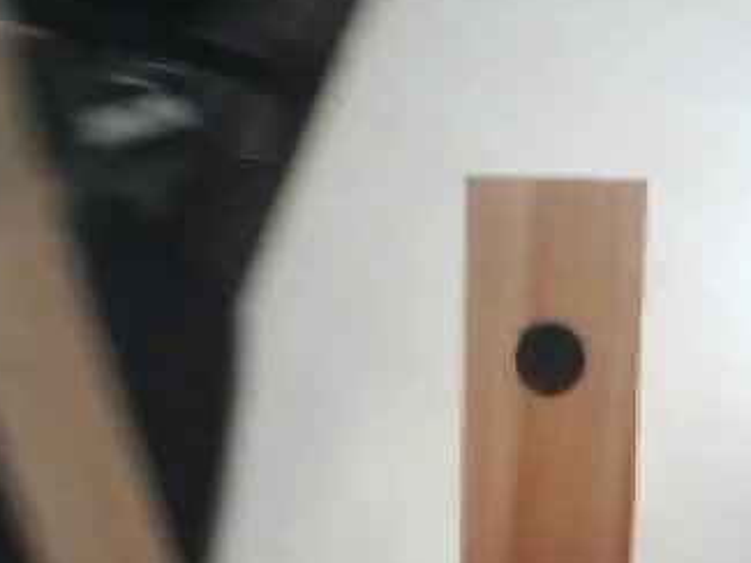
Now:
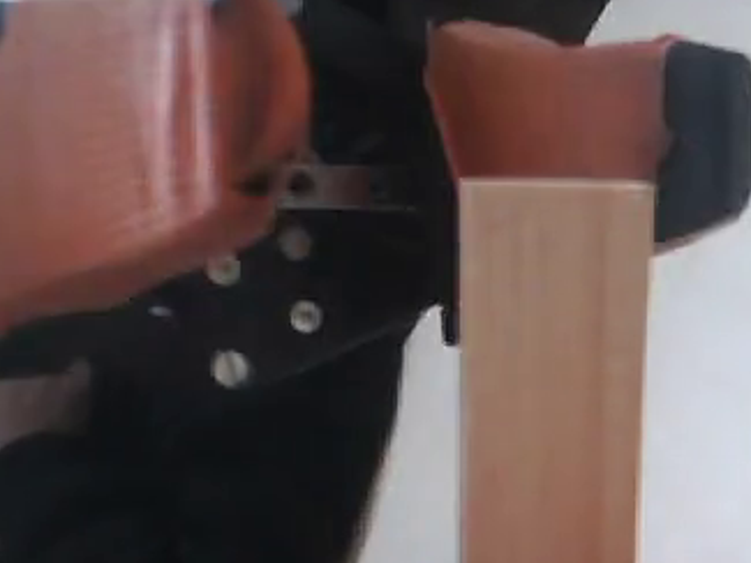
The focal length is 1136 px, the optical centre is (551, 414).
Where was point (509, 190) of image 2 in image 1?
moved
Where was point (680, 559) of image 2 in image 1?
hidden
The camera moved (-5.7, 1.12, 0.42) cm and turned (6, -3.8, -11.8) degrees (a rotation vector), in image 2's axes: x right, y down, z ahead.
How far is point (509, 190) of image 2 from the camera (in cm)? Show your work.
Same point in image 1: it moved, so can't triangulate
Depth ~ 10.4 cm
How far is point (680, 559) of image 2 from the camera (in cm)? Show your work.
Same point in image 1: hidden, so can't triangulate
Depth ~ 45.6 cm
